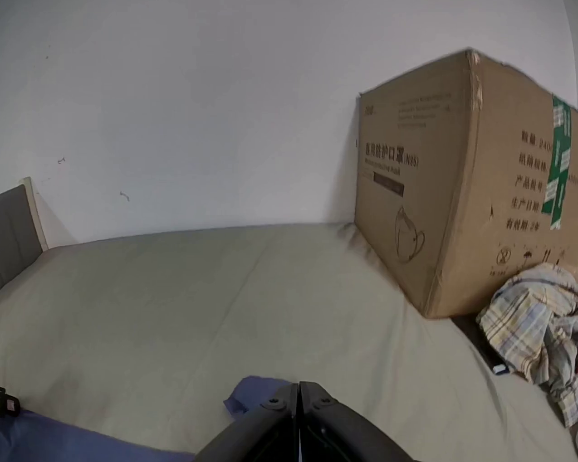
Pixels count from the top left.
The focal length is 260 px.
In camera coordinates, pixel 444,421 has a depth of 22.4 cm.
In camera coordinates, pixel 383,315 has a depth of 44.7 cm.
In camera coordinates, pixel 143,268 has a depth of 66.5 cm.
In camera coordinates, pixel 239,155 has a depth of 90.9 cm.
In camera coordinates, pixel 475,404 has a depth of 23.5 cm.
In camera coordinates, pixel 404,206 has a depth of 55.1 cm.
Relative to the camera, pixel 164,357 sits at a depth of 35.7 cm.
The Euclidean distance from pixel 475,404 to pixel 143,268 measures 81.6 cm.
